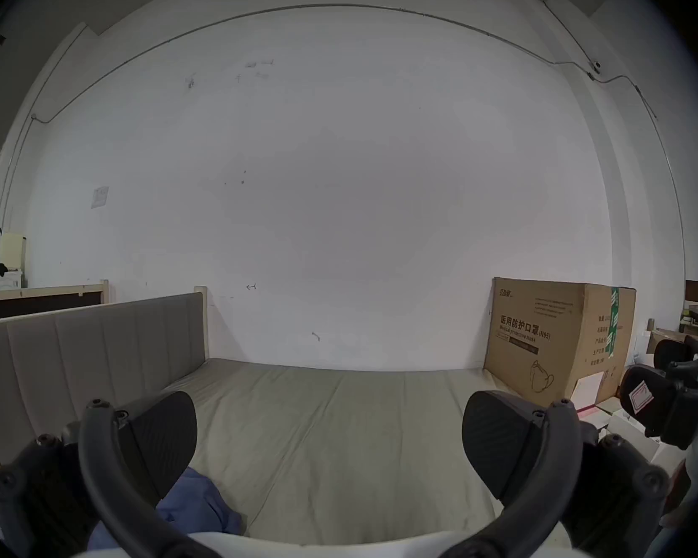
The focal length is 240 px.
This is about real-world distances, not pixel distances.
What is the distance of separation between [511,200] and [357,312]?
108.5 centimetres

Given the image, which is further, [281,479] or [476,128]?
[476,128]

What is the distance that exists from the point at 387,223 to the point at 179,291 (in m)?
1.170

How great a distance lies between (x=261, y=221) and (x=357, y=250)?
1.635ft

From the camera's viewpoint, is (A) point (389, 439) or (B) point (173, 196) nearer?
(A) point (389, 439)

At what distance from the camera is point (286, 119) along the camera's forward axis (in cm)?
110.5

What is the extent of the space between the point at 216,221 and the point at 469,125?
154.0cm

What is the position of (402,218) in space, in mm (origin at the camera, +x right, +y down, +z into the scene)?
(264, -297, 1135)

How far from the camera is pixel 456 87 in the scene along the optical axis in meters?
1.120

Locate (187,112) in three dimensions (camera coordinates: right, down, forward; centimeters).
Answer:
(-103.4, -111.2, 107.8)

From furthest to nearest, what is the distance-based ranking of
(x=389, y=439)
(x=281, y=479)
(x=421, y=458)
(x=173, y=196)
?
(x=173, y=196) > (x=389, y=439) > (x=421, y=458) > (x=281, y=479)

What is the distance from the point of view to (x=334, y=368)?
1134 millimetres

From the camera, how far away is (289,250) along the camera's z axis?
44.07 inches

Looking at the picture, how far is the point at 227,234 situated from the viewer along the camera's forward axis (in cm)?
110.6

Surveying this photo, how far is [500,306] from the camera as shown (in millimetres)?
1085

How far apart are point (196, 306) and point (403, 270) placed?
1019mm

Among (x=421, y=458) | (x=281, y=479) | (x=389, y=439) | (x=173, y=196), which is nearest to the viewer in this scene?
(x=281, y=479)

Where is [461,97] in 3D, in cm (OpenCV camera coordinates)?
(73.5, -113.5, 112.1)

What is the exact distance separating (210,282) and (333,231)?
68.8 cm

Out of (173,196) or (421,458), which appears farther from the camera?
(173,196)

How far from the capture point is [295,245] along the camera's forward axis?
1120mm

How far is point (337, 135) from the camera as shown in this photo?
1.116 meters

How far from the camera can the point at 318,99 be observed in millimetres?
1108
